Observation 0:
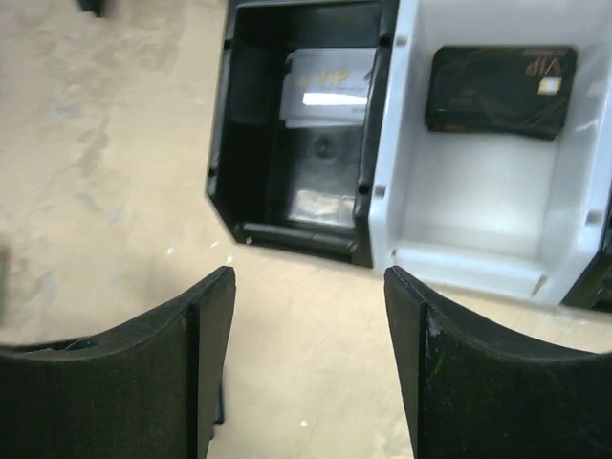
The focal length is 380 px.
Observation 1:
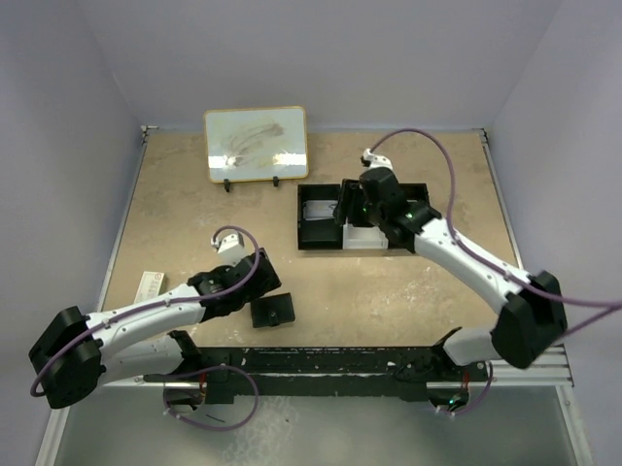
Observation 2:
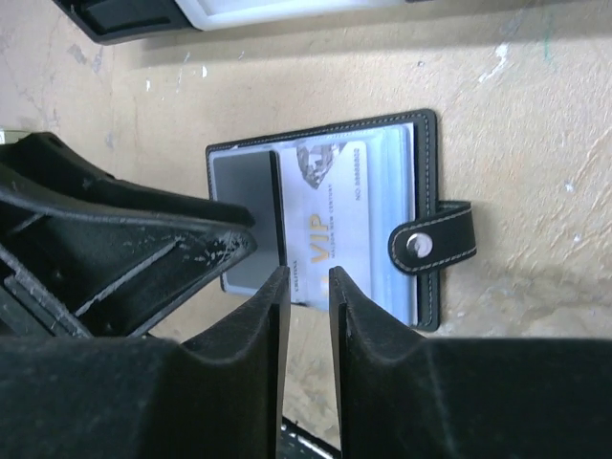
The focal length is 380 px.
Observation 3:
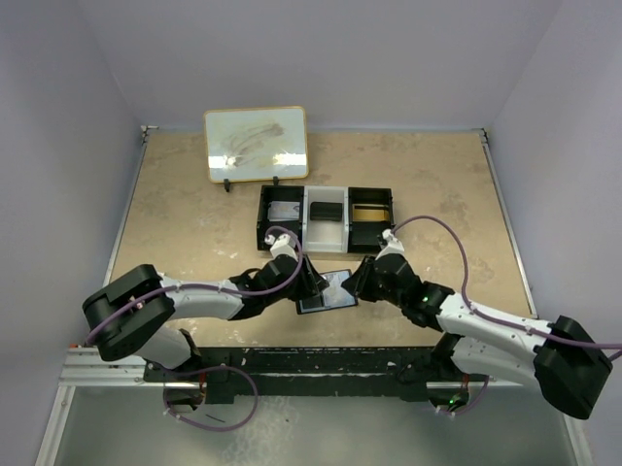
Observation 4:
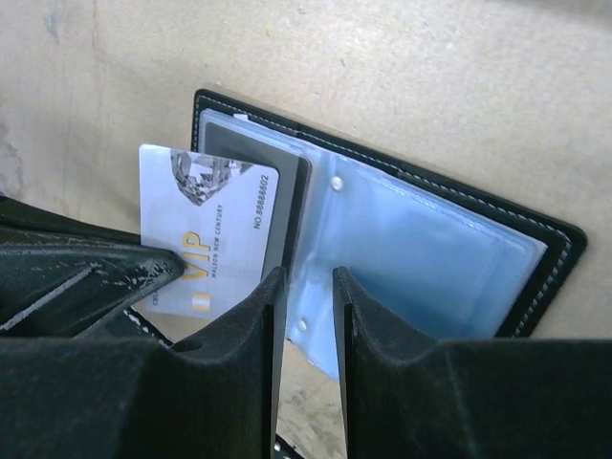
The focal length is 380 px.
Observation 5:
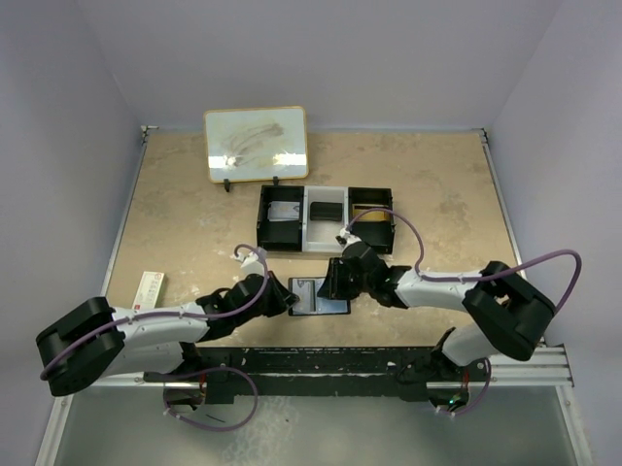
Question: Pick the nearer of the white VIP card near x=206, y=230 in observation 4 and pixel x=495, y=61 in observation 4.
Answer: pixel x=495, y=61 in observation 4

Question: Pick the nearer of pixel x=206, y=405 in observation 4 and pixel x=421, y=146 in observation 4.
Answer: pixel x=206, y=405 in observation 4

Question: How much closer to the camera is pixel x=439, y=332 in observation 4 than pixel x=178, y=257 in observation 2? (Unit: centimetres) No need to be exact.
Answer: 4 cm

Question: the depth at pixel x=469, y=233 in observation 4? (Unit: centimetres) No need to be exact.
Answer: 11 cm

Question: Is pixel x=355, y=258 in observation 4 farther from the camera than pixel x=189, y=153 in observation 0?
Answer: nope

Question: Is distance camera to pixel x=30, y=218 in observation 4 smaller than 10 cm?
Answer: nope

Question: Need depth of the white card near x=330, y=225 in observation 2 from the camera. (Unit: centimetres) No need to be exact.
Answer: 20 cm

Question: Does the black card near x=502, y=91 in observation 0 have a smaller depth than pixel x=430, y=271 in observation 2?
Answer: nope

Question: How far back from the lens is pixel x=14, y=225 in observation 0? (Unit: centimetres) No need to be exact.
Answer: 49 cm

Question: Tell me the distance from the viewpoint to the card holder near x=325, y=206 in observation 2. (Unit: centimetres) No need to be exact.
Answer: 20 cm

